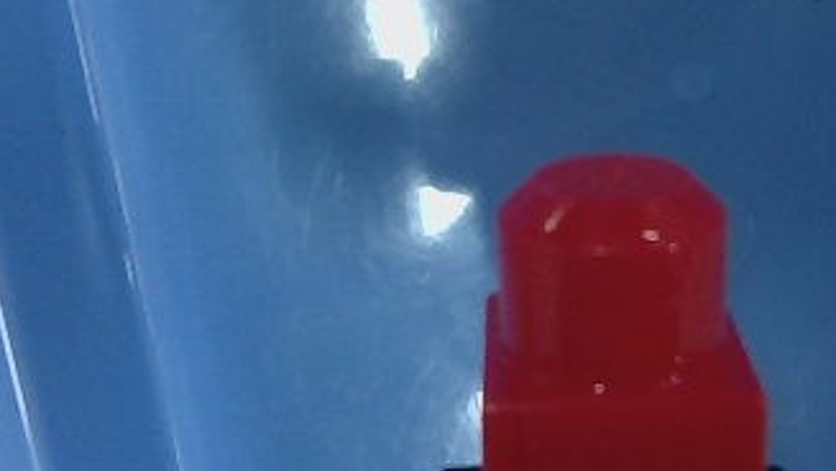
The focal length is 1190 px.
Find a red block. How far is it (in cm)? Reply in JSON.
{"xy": [622, 392], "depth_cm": 13.1}
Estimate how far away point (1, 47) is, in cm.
19.8
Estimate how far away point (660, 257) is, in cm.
13.2
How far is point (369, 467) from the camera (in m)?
0.232
